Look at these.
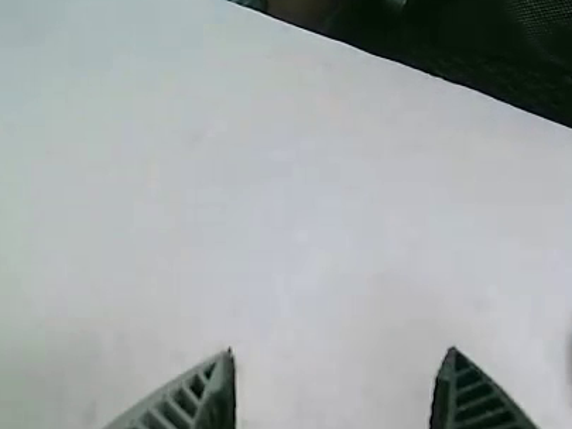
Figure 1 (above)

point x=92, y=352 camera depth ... 29.4 centimetres
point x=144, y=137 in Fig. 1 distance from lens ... 41.0 centimetres
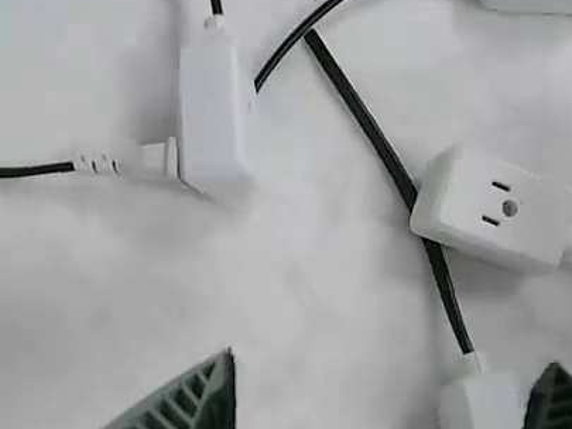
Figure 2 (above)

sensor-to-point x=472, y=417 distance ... 20.0 centimetres
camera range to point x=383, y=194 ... 23.0 centimetres
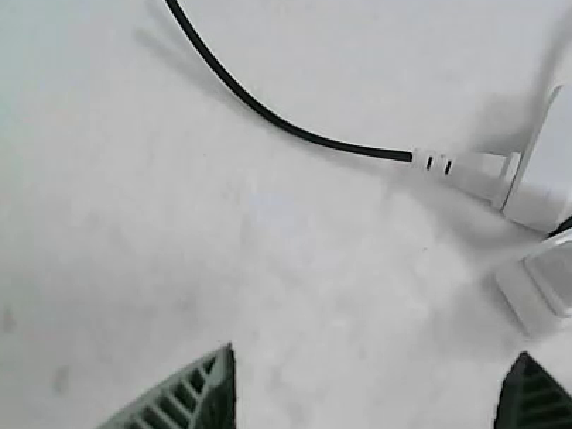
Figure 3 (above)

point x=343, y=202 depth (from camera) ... 25.0 centimetres
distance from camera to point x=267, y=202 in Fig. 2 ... 22.7 centimetres
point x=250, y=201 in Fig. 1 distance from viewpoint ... 37.9 centimetres
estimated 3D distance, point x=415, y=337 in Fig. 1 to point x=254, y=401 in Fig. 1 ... 9.0 centimetres
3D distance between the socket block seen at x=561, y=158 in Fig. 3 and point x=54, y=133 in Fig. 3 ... 19.5 centimetres
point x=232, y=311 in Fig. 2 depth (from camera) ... 21.8 centimetres
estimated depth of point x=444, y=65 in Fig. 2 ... 24.2 centimetres
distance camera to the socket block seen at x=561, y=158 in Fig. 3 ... 22.7 centimetres
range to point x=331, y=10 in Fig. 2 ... 24.1 centimetres
